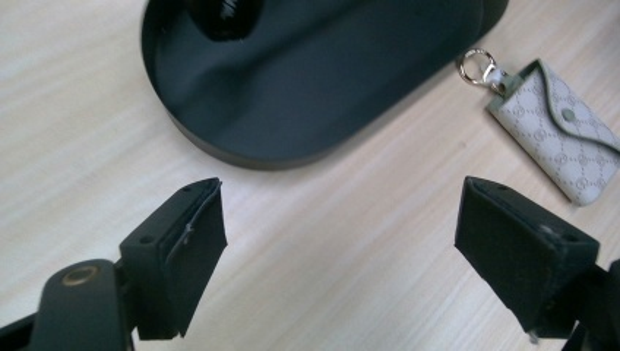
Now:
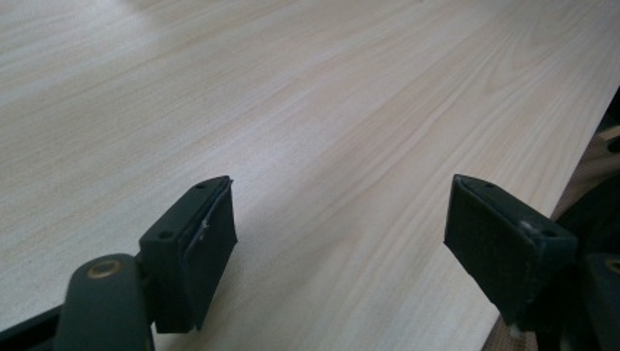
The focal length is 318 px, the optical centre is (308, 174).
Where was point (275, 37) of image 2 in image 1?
[334, 223]
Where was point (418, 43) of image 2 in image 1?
[456, 200]
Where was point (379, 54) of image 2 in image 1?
[420, 223]
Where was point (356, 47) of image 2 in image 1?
[400, 219]
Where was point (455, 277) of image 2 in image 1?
out of view
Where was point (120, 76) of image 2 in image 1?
[222, 288]
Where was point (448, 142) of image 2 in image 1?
[470, 307]
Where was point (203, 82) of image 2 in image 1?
[281, 283]
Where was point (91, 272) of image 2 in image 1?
on the gripper
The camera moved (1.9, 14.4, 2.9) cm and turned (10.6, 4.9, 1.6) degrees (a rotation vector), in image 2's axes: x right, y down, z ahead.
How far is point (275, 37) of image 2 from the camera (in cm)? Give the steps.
In image 1: (334, 223)
Lens distortion: small
Corrected for the turn = (334, 223) rotated by (-10.6, -4.9, -1.6) degrees = (310, 285)
Disparity in y = 285 - 37 = 248 px
Pixels from centre = 285 - 174 = 111 px
Depth = (focal length * move down - pixels from centre * move ahead) / disparity = (318 * 14.4 - 111 * 2.9) / 248 = (4579.2 - 321.9) / 248 = 4257.3 / 248 = 17.2 cm
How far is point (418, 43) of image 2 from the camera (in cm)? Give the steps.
In image 1: (456, 200)
Lens distortion: small
Corrected for the turn = (456, 200) rotated by (-10.6, -4.9, -1.6) degrees = (430, 255)
Disparity in y = 255 - 43 = 212 px
Pixels from centre = 255 - 174 = 81 px
Depth = (focal length * move down - pixels from centre * move ahead) / disparity = (318 * 14.4 - 81 * 2.9) / 212 = (4579.2 - 234.9) / 212 = 4344.3 / 212 = 20.5 cm
